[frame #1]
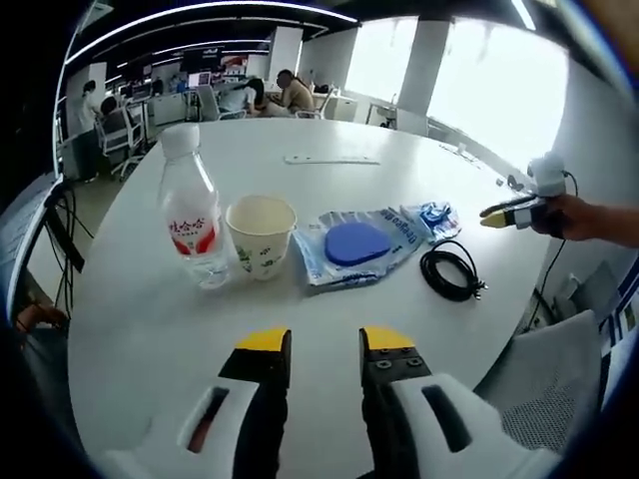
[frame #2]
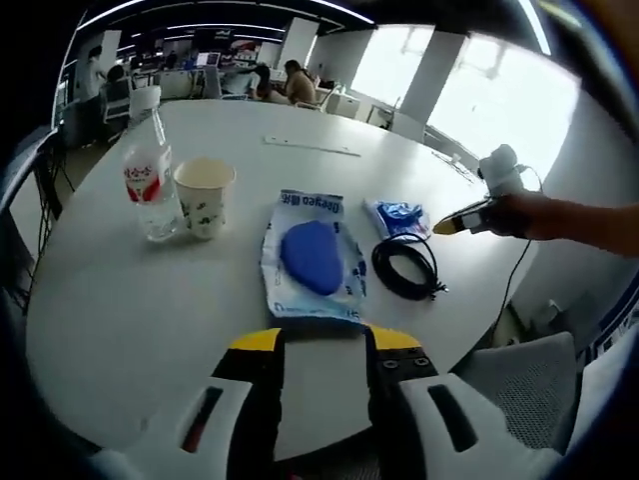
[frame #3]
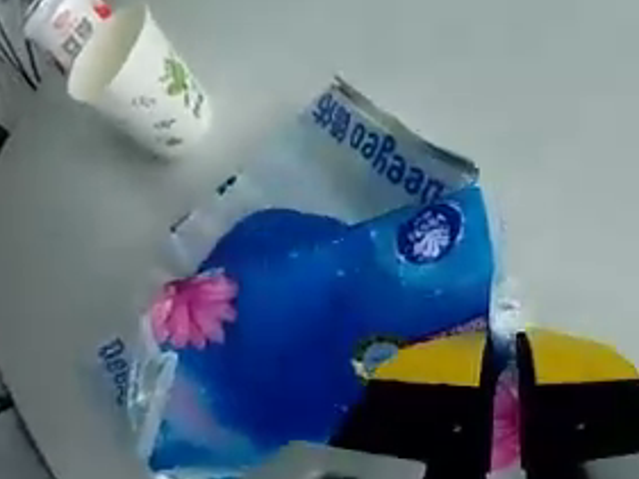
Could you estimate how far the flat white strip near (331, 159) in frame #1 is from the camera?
558 mm.
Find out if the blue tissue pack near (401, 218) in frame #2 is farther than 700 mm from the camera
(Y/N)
N.
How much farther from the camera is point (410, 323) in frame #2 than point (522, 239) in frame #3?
51 mm.
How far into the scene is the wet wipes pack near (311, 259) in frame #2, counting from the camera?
245 mm.
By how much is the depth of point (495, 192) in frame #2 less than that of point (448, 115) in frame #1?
1886 mm.
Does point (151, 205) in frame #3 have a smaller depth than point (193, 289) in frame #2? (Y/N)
N.
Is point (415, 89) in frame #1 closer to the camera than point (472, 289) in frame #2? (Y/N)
N.
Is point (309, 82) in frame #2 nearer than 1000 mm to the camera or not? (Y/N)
N.
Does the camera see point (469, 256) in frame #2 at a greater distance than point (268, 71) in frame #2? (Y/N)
N.
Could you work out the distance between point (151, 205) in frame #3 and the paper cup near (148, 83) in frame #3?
82 mm.
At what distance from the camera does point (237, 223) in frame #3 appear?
241 mm.
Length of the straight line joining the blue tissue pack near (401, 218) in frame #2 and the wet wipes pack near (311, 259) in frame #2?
203 mm.
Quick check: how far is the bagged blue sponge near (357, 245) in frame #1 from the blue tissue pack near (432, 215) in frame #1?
202 mm.
